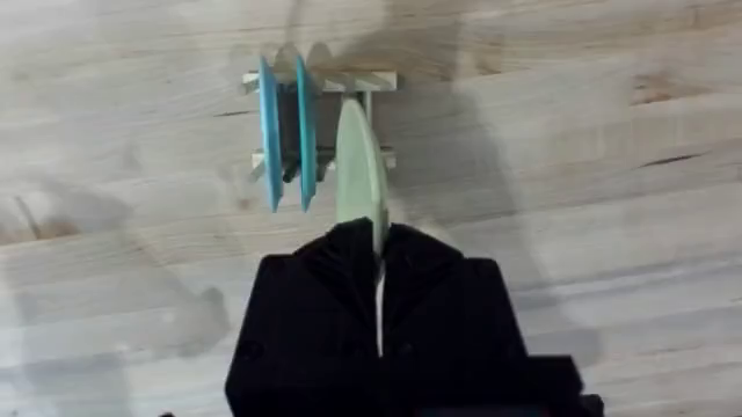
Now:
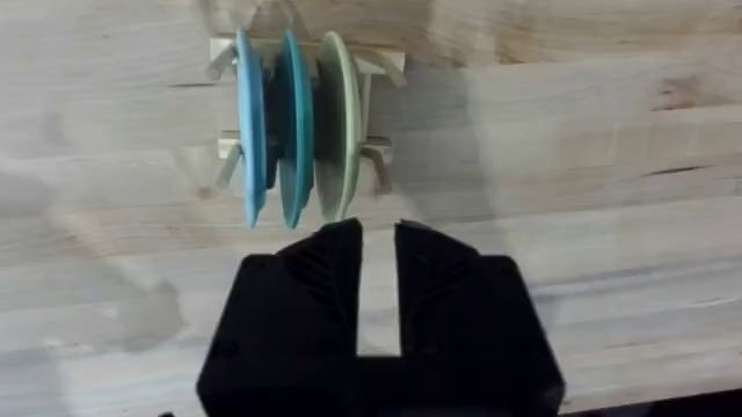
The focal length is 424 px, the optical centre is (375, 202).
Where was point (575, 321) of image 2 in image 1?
[601, 323]
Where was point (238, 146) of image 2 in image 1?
[263, 159]
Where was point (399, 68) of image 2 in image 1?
[392, 85]
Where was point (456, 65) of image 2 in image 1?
[443, 80]
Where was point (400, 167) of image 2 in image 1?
[406, 172]
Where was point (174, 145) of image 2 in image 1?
[219, 164]
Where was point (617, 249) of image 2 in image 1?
[628, 243]
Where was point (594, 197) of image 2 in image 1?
[593, 191]
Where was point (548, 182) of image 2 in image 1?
[545, 178]
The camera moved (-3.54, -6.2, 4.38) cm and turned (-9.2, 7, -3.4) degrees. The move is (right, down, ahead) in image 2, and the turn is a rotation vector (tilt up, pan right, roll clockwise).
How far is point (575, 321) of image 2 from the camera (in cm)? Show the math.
Match in image 1: (601, 323)
Lens distortion: small
Corrected for the turn = (601, 323) rotated by (9.2, -7, 3.4) degrees = (527, 258)
Parallax in y = 258 − 321 = -63 px
Pixels from centre = 258 − 202 = 56 px
Depth = (focal length × move down − pixels from centre × move ahead) / parallax = (424 × (-6.2) − 56 × 4.38) / (-63) = (-2628.8 − 245.28) / (-63) = -2874.08 / (-63) = 45.6 cm
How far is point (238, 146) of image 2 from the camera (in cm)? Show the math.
Match in image 1: (263, 159)
Lens distortion: small
Corrected for the turn = (263, 159) rotated by (9.2, -7, 3.4) degrees = (206, 76)
Parallax in y = 76 − 146 = -70 px
Pixels from centre = 76 − 202 = -126 px
Depth = (focal length × move down − pixels from centre × move ahead) / parallax = (424 × (-6.2) − (-126) × 4.38) / (-70) = (-2628.8 − (-551.88)) / (-70) = -2076.92 / (-70) = 29.7 cm
